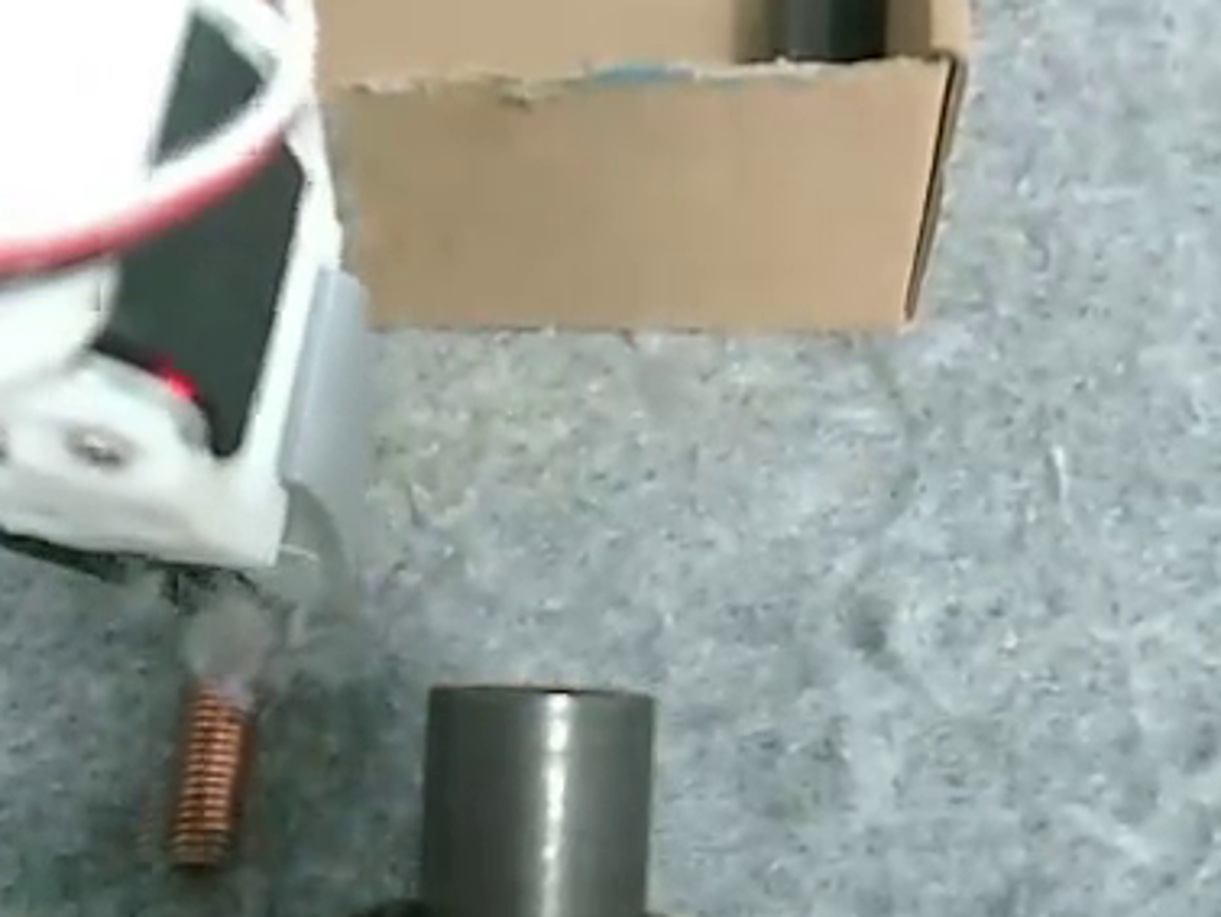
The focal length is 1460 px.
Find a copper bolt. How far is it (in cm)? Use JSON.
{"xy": [218, 724], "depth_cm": 19.3}
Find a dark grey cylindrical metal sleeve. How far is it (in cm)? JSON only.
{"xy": [536, 772], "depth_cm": 10.6}
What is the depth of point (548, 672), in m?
0.199
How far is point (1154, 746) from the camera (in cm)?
18.8
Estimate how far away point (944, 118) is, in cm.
18.5
